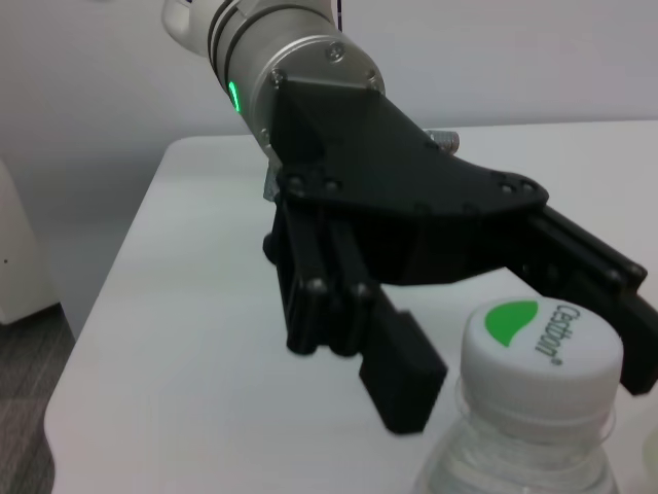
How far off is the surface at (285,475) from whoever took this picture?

35.3 cm.

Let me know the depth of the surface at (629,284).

18.7 cm.

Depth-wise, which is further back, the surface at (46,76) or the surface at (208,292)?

The surface at (46,76).

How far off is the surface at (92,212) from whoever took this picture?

78.5 cm.

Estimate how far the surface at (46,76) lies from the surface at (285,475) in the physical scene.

53.1 cm.

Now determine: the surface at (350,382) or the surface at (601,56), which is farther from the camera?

The surface at (601,56).

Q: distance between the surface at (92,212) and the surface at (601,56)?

62.3 cm.

